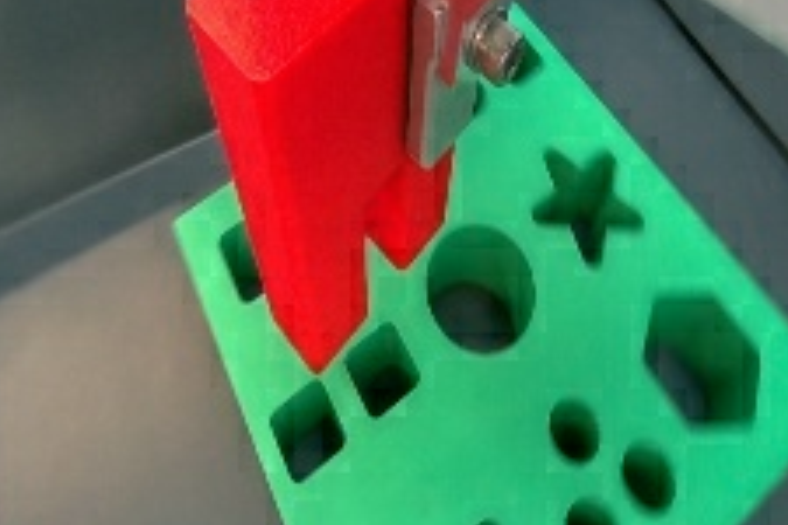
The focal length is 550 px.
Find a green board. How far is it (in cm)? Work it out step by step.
Position in the image: (576, 393)
Edges: (277, 503), (717, 242)
Size in the image = sqrt((717 - 277)^2 + (503 - 242)^2) = 512 px
Actual size ≈ 23.0 cm
Depth = focal length * actual size / size in the image = 550 * 23.0 / 512 = 24.7 cm
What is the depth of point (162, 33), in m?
0.334
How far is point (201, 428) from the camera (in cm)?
29.1
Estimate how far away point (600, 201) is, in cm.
30.3
